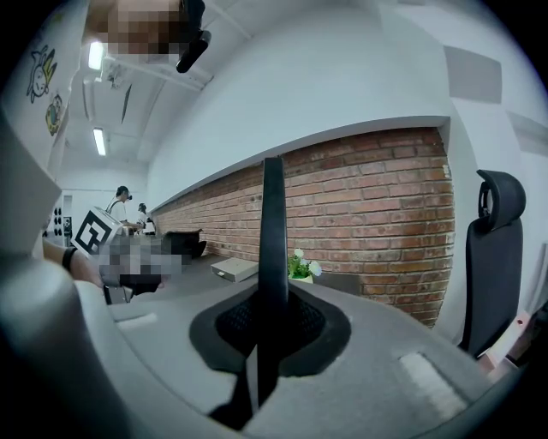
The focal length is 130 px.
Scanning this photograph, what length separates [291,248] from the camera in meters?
0.725

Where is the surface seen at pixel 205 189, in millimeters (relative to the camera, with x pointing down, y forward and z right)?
(-257, 1201, -687)

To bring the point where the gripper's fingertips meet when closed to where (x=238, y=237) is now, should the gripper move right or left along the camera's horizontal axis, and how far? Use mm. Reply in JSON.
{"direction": "left", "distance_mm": 259}

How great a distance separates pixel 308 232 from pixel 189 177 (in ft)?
4.007

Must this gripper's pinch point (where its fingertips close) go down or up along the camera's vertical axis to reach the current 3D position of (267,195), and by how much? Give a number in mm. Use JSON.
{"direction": "up", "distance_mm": 67}

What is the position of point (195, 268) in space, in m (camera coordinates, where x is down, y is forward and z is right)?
(0.362, 0.758, -0.523)

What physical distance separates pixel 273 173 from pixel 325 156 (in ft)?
2.067

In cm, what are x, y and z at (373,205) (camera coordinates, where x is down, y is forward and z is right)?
(-4.2, 50.2, 45.2)

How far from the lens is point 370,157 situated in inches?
19.55

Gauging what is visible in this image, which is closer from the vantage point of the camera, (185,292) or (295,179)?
(185,292)

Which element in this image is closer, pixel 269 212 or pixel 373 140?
pixel 269 212

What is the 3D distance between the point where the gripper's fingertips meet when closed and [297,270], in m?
0.422

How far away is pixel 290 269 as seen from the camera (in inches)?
19.26

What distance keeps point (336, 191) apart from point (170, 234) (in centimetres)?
111.4

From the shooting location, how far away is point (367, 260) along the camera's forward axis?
1.689ft

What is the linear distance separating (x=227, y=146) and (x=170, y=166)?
4.558 feet

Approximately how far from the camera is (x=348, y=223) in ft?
1.856

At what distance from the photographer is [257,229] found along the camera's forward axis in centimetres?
85.5

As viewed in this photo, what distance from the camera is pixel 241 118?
74.4 cm

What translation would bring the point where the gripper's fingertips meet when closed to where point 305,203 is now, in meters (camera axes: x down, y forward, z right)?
(-0.112, 0.571, 0.174)

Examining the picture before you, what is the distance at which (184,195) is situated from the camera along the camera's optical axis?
1495 millimetres

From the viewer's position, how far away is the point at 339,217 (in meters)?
0.587

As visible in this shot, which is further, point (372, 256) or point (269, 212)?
point (372, 256)

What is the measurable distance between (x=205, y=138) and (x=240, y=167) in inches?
21.20

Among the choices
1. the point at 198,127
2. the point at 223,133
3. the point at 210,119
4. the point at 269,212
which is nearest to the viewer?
the point at 269,212

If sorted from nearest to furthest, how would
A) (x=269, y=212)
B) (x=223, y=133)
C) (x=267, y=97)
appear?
(x=269, y=212) → (x=267, y=97) → (x=223, y=133)

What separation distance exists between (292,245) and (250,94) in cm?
103.6
